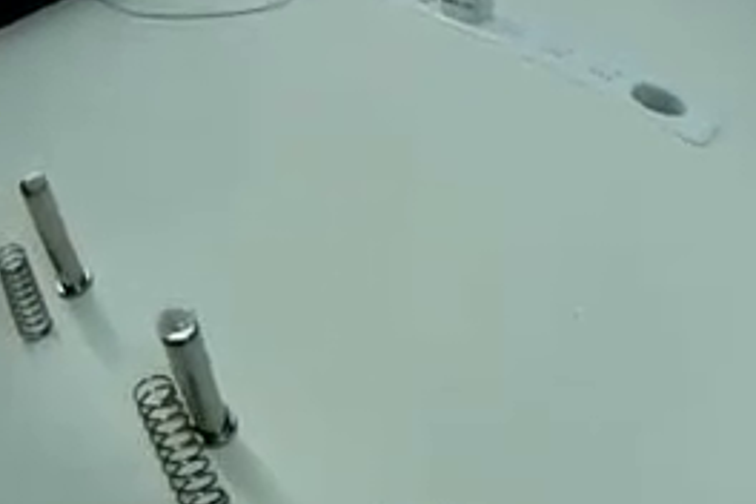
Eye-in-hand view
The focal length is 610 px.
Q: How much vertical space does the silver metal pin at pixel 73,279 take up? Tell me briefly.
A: The silver metal pin at pixel 73,279 stands 2 in high.
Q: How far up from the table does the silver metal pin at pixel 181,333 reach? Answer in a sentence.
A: In this pose, the height of the silver metal pin at pixel 181,333 is 2 in.
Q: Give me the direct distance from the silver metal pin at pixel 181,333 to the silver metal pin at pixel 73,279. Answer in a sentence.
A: Going straight from the silver metal pin at pixel 181,333 to the silver metal pin at pixel 73,279 covers 4 in.
